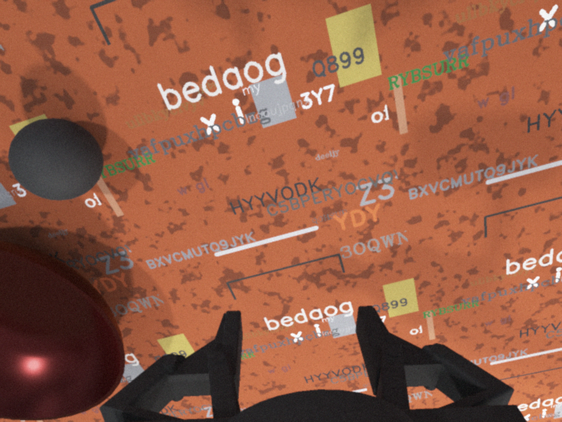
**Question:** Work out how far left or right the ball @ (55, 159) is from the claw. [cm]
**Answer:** 11.3 centimetres to the left

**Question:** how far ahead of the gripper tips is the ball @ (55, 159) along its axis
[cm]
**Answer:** about 6.7 centimetres

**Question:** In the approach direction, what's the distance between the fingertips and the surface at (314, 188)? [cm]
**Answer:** about 10.6 centimetres

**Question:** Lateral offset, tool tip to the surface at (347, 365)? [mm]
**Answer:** 55 millimetres to the right

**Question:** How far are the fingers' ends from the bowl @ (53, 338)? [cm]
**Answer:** about 24.2 centimetres

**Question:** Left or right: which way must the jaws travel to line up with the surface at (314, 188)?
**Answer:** right

